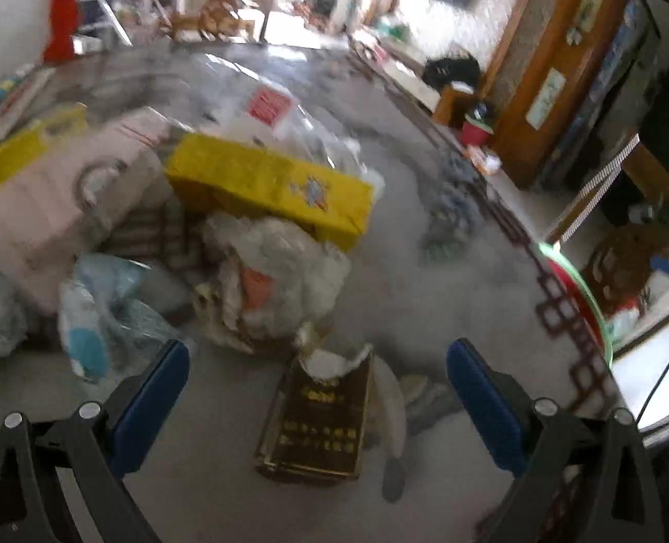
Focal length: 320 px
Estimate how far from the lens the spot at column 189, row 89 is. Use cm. about 34.9 cm
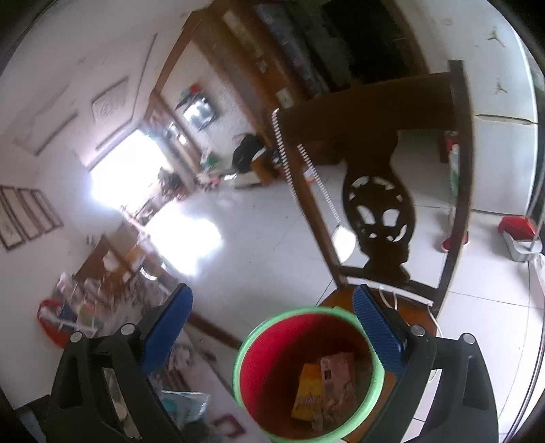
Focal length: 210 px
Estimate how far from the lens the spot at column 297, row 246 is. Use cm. about 154.0 cm
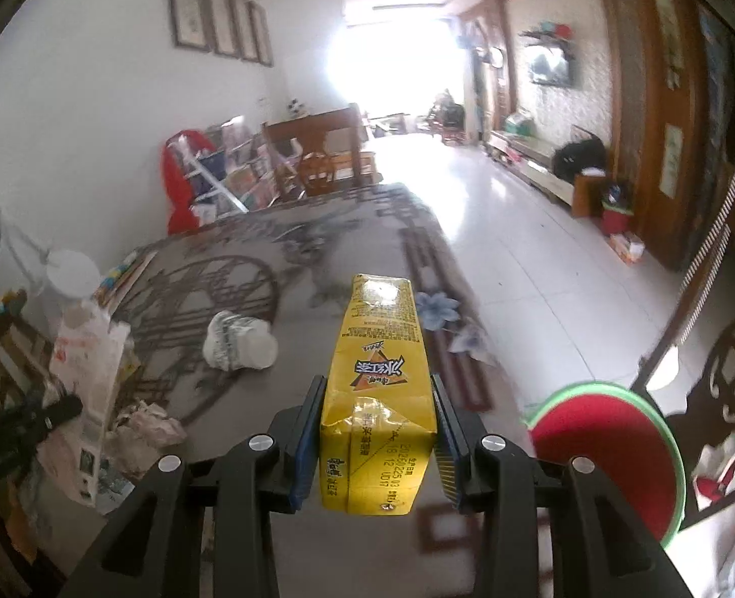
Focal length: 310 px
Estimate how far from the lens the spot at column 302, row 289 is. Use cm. about 42.4 cm
